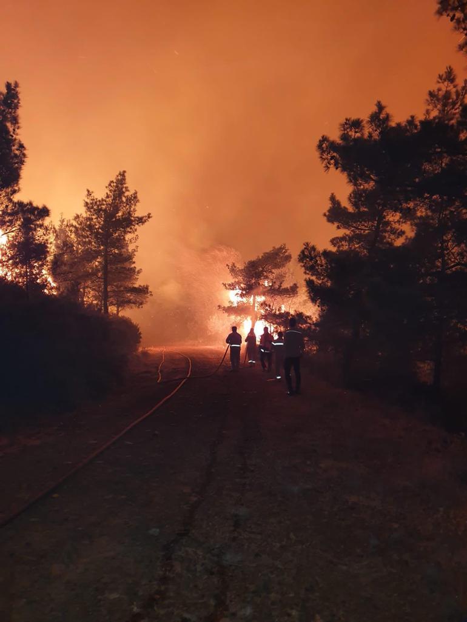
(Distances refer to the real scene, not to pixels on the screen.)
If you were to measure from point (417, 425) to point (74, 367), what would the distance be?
9.69 metres

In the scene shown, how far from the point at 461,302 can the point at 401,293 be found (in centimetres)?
150

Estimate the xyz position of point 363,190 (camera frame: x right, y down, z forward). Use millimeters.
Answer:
(5043, -4667, 16562)

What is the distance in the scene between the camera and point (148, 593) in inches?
130

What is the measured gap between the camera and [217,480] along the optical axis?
5.90m

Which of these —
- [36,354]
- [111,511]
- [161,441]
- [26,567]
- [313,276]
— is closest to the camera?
[26,567]

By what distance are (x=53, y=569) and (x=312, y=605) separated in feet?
7.16

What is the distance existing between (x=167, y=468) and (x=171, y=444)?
1347 millimetres

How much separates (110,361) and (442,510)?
12.6 meters

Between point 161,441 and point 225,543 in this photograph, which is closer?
point 225,543

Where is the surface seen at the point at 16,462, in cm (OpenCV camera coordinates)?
(-358, 249, 704)

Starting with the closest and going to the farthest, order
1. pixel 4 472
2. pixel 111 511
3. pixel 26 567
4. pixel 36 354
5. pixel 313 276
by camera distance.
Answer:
pixel 26 567 < pixel 111 511 < pixel 4 472 < pixel 36 354 < pixel 313 276

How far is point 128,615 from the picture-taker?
9.99 feet

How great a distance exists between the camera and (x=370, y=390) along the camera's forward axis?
610 inches

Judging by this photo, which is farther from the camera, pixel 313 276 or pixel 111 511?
pixel 313 276

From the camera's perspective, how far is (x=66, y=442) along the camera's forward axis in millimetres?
8227

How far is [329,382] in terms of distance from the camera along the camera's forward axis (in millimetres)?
17781

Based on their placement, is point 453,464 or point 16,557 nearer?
point 16,557

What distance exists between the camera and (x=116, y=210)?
102 feet

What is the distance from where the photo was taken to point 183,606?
3.16m

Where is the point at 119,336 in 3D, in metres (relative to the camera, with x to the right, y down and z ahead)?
(-6.57, 1.45, 24.55)

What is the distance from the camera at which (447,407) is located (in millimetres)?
14203

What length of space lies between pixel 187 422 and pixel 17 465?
361 cm
